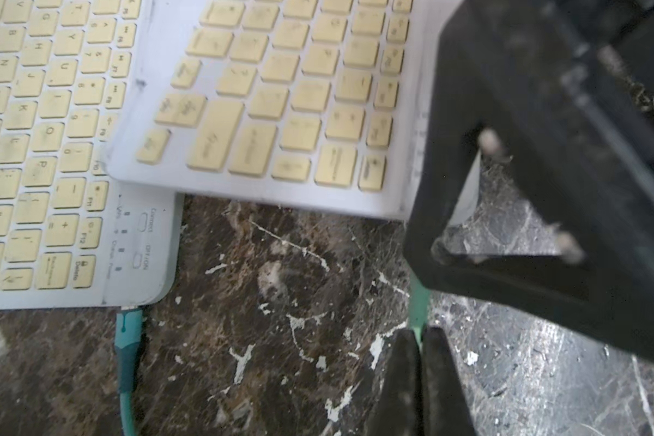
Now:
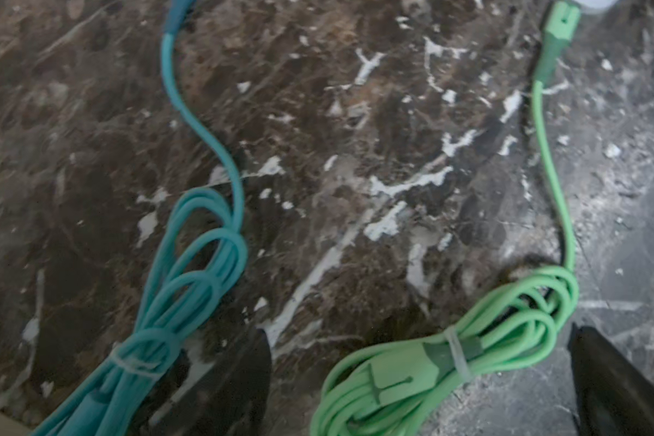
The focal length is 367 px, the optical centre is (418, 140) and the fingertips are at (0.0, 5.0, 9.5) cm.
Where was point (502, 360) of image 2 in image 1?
out of view
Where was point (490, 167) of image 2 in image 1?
[373, 418]
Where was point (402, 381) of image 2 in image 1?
out of view
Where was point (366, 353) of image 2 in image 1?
out of view
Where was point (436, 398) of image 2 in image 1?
out of view
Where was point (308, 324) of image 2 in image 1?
out of view
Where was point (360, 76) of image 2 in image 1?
[237, 375]
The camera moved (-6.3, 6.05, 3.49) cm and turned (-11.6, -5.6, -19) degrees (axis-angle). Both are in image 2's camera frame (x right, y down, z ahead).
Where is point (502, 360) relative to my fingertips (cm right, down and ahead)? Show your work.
Match in image 1: out of view, so can't triangulate
Estimated depth ~ 13.1 cm
Right of the camera ~ 3.0 cm
Down from the camera ~ 7.4 cm
Offset = (right, down, depth) - fingertips = (3.0, 7.4, 13.1) - (0.0, 5.0, 9.5) = (3.0, 2.4, 3.6) cm
Between the fingers? no
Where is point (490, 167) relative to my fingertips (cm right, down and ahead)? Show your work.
Match in image 1: (373, 418)
Lens distortion: small
With the camera's turn undone = (373, 418) rotated by (11.6, 5.6, 19) degrees = (346, 294)
Parallax in x = 346 - 490 = -144 px
Pixels from centre = 346 - 418 = -72 px
Depth = (focal length * move right - pixels from centre * move ahead) / parallax = (367 * (-6.3) - (-72) * 3.49) / (-144) = (-2312.1 - (-251.28)) / (-144) = -2060.82 / (-144) = 14.3 cm
Right of the camera = (x - centre x) * depth / focal length = (490 - 418) * 14.3 / 367 = 2.8 cm
Down from the camera = (y - centre y) * depth / focal length = (167 - 140) * 14.3 / 367 = 1.1 cm
Offset = (right, down, depth) - fingertips = (2.8, 1.1, 14.3) - (0.0, 5.0, 9.5) = (2.8, -3.9, 4.8) cm
Between the fingers? no
